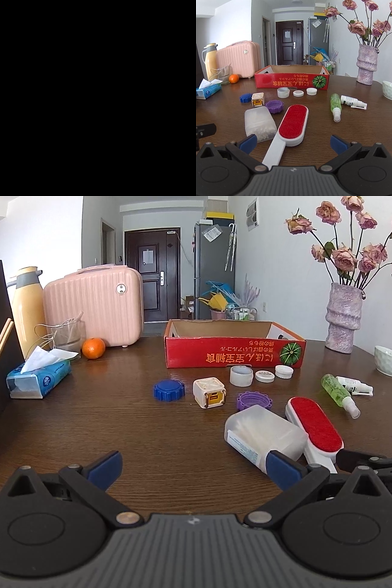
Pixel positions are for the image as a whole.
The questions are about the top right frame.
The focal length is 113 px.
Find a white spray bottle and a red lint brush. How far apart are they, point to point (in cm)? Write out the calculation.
White spray bottle: at (352, 102), depth ≈ 33.6 cm
Red lint brush: at (292, 123), depth ≈ 24.0 cm
Offset in the image plane ≈ 20.4 cm
Depth offset = 33.6 − 24.0 = 9.6 cm
Straight-line distance = √(offset in the image plane² + depth offset²) = √(20.4² + 9.6²) = 22.5 cm
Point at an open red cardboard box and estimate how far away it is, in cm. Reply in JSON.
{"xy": [292, 82], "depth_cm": 46.7}
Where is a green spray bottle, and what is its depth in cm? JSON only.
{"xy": [335, 106], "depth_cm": 30.1}
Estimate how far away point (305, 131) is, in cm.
25.6
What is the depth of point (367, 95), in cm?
43.1
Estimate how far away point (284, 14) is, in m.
3.43
